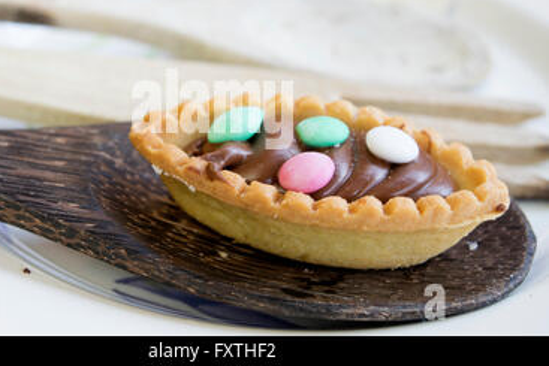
Question: How far into the scene is the white candy at (392, 144), counting from the camera?
A. 0.38 meters
B. 0.27 meters
Answer: B

Question: Could you estimate how far the chocolate cream filling is from the camera?
A. 0.19 meters
B. 0.27 meters
C. 0.55 meters
D. 0.39 meters
Answer: B

Question: What's the camera's distance to the green candy at (235, 124)?
A. 1.06 meters
B. 0.28 meters
C. 0.55 meters
Answer: B

Question: please estimate depth for the pink candy at (305, 172)
A. 0.27 meters
B. 0.05 meters
C. 0.08 meters
D. 0.15 meters
Answer: A

Question: Based on this photo, what's the distance between the pink candy at (305, 172) and the chocolate cream filling at (344, 177)? A rough figure will do.
Answer: 0.01 meters

Question: How far into the scene is the tartlet, counting from the camera?
A. 0.37 meters
B. 0.26 meters
C. 0.19 meters
D. 0.52 meters
Answer: B

